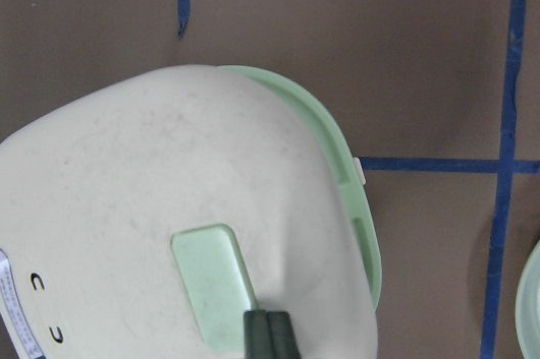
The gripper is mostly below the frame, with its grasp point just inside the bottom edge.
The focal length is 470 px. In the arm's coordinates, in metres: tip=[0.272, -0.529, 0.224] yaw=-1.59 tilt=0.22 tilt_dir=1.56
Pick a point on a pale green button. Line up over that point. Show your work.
Pale green button: at (215, 283)
Spot straight below the gripper: (307, 214)
Offset right in the image: about -0.023 m
Offset up in the image: about 0.012 m (measured in the arm's xy plane; from this camera angle, the point appears below the landing spot)
Image right, in the arm's axes = (cos(yaw), sin(yaw)) = (cos(-1.59), sin(-1.59)) = (-0.019, -1.000)
Image up, in the arm's axes = (-sin(yaw), cos(yaw)) = (1.000, -0.019)
Move = offset right * image right + offset up * image up = -0.023 * (-0.019, -1.000) + 0.012 * (1.000, -0.019) = (0.012, 0.023) m
Target = tip + move = (0.272, -0.529) + (0.012, 0.023) = (0.284, -0.506) m
Length of the move = sqrt(0.012^2 + 0.023^2) = 0.026 m
Lined up before moving (within 0.02 m)? 0.026 >= 0.02, so no
